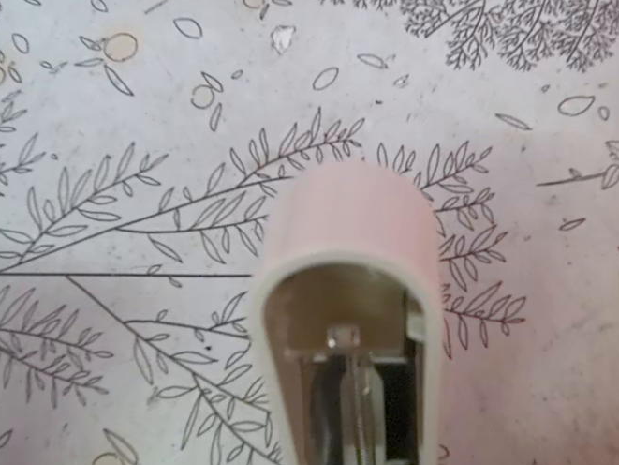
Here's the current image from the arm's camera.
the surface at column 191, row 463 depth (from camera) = 13.0 centimeters
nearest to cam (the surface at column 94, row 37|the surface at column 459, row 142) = the surface at column 459, row 142
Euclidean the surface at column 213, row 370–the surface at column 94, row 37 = 8.9 centimeters
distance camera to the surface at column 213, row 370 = 13.6 centimeters
